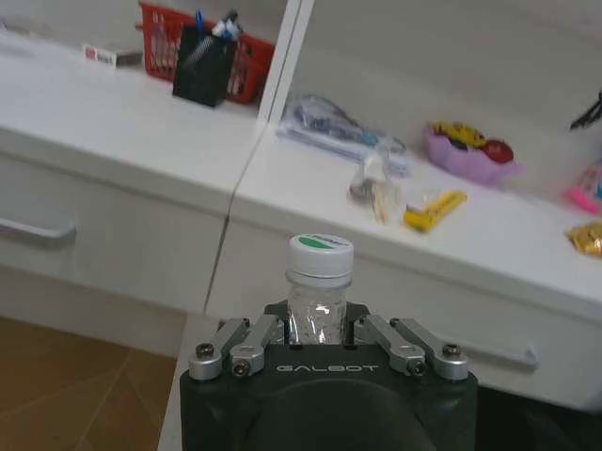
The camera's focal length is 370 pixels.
**Distance, the spot at (565, 68) to the purple bowl @ (471, 155)? Reply in plain English.**
The Euclidean distance from the spot at (565, 68) to the purple bowl @ (471, 155) measures 32 cm.

**What's the range from the camera to the spot at (555, 31)? Reply in plain English.**
The camera sees the spot at (555, 31) at a depth of 72 cm.

**How far does the purple bowl @ (471, 155) lie from the point of view of this shot? Reply in plain English.**
Along the camera's viewing axis, the purple bowl @ (471, 155) is 66 cm out.

**depth of the spot at (388, 21)
Reply in plain English.**
The camera sees the spot at (388, 21) at a depth of 72 cm.

**Is the spot at (245, 224) further away from the camera than the spot at (565, 68)?**
No

**Calculate the distance from the spot at (278, 84) to the spot at (507, 308). Reply in plain English.**
From the spot at (278, 84) to the spot at (507, 308) it is 46 cm.

**What's the depth of the spot at (507, 308) in this frame? Reply in plain English.**
The camera sees the spot at (507, 308) at a depth of 36 cm.

